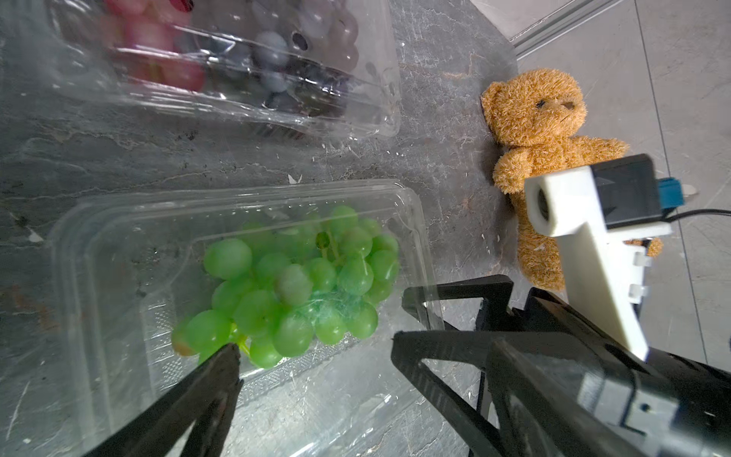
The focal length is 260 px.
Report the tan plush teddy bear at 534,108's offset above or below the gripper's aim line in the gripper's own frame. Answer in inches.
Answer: You'd move 2.1 in up.
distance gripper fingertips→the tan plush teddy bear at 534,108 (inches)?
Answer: I estimate 16.0 in.
